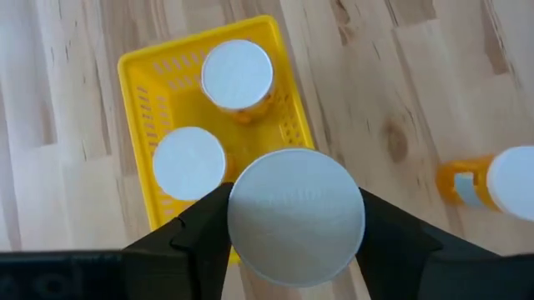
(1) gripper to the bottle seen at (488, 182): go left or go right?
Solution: Right
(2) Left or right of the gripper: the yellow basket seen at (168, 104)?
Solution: Left
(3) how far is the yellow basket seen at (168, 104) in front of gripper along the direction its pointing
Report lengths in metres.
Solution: Around 0.134 metres
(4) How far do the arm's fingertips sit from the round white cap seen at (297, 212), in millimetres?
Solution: Around 24 millimetres
